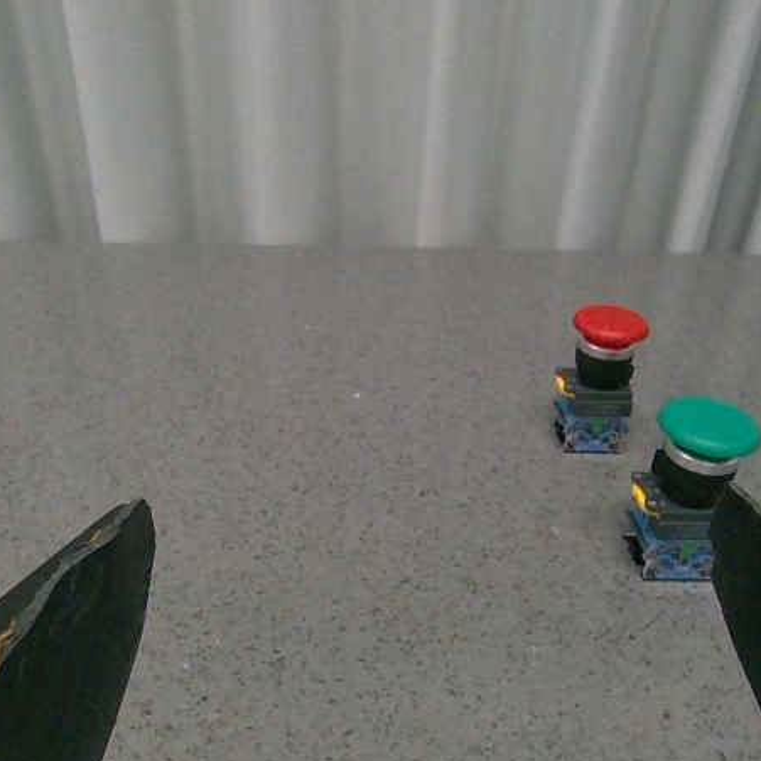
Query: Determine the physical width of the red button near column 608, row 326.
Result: approximately 4 centimeters
